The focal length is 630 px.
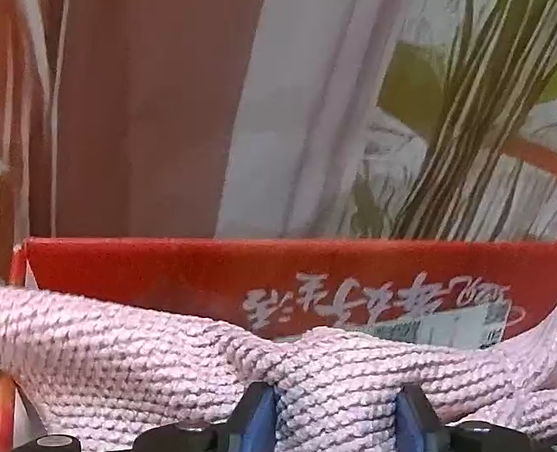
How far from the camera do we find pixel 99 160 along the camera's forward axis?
36.7 centimetres

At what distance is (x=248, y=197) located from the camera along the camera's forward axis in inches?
16.56

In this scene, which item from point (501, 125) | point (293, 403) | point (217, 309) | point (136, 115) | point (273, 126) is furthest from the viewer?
point (501, 125)

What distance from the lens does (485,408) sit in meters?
0.166

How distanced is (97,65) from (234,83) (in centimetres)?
8.1

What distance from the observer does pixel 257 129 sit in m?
0.389

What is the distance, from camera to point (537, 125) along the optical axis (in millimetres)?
431

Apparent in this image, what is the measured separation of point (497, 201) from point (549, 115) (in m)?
0.081

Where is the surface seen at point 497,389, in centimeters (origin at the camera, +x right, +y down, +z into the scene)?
(6.3, 4.7, 16.9)

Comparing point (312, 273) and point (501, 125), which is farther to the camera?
point (501, 125)

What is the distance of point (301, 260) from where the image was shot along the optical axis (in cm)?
25.5

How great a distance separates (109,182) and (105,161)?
1.5cm

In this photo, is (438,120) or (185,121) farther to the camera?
(438,120)

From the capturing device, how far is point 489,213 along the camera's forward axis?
47.7 cm

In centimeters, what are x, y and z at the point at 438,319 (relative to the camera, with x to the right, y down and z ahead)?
(7.6, 4.5, 29.1)

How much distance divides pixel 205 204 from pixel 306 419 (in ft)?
0.927

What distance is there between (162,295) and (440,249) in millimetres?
122

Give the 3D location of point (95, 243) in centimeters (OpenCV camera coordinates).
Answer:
(-6.9, 0.6, 23.0)

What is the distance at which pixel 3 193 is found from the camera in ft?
1.165

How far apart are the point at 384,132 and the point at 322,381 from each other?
0.295 meters

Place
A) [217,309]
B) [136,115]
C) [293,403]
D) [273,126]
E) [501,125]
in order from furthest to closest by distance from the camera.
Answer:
[501,125], [273,126], [136,115], [217,309], [293,403]

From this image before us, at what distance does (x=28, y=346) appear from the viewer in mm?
150

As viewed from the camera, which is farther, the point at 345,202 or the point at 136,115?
the point at 345,202
